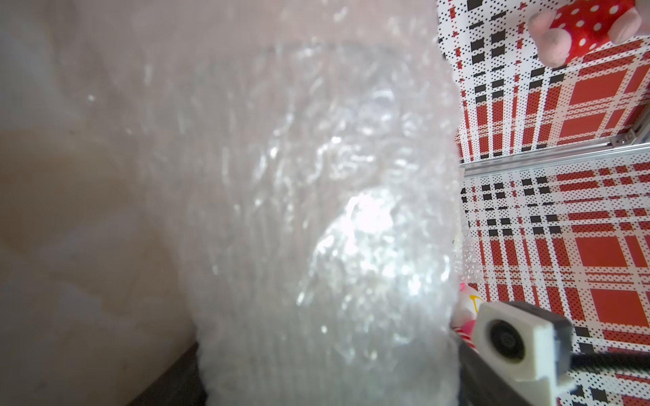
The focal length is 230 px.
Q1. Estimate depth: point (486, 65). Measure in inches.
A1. 19.0 inches

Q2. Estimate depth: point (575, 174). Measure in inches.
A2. 24.5 inches

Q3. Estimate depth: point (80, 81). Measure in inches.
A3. 2.6 inches

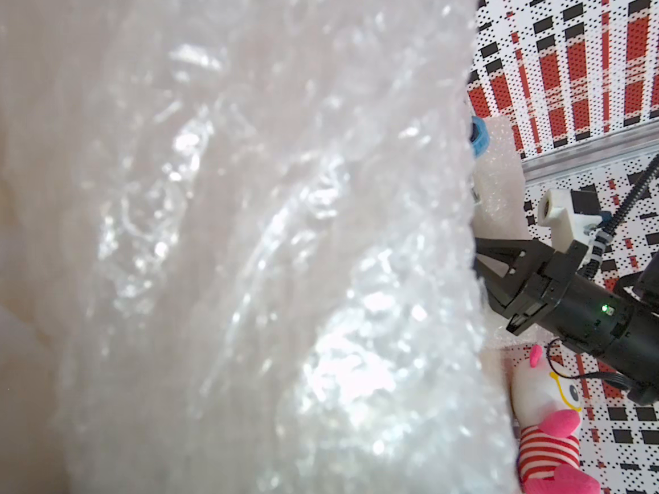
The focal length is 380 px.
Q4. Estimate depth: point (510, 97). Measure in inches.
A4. 26.9 inches

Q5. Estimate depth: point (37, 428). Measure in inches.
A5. 2.9 inches

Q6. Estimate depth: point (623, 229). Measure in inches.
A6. 28.3 inches

